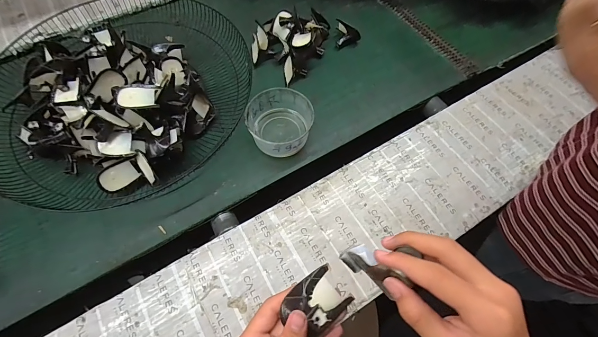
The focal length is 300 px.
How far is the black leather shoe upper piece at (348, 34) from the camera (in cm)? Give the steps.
Edges: (339, 19), (339, 49)
Physical size: about 6.8 cm
Apparent size = 49 - 19 = 30 px
Depth = focal length * physical size / apparent size = 300 * 6.8 / 30 = 68.0 cm
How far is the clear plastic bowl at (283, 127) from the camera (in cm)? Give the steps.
Edges: (244, 118), (314, 118)
Physical size: about 12.6 cm
Apparent size = 314 - 244 = 70 px
Depth = focal length * physical size / apparent size = 300 * 12.6 / 70 = 54.0 cm
